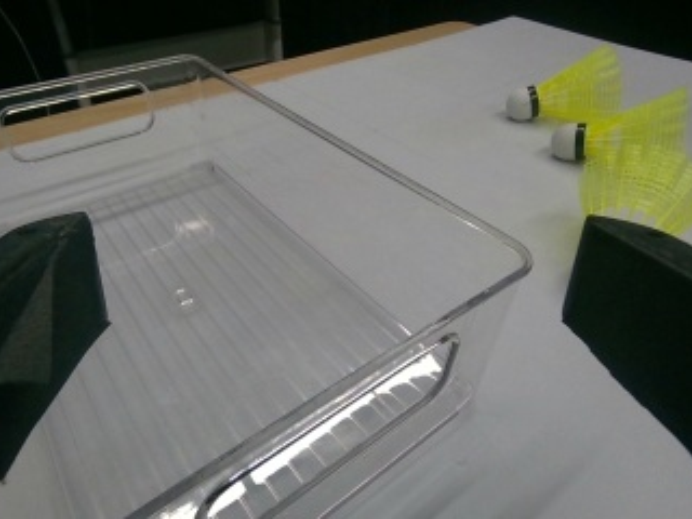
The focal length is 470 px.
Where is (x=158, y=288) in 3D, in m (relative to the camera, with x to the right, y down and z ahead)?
(-0.099, 0.015, 0.242)

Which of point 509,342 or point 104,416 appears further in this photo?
point 509,342

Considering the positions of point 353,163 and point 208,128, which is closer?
point 353,163

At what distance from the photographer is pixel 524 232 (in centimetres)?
29.5

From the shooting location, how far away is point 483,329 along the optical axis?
155 millimetres

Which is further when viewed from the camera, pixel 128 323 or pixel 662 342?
pixel 128 323

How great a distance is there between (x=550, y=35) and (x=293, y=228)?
0.554 m

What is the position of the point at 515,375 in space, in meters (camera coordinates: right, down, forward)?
(0.074, 0.051, 0.212)

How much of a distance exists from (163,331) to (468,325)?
14.7 cm

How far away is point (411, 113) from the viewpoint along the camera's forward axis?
427 mm

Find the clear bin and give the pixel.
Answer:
(213,271)

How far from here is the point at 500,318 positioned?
160mm

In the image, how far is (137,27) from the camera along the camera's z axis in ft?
4.714

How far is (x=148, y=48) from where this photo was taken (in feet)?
4.884

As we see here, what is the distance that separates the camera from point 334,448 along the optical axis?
7.11 inches

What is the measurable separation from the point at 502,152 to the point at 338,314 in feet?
0.718

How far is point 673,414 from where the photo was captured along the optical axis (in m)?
0.073

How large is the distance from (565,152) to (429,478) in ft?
0.907
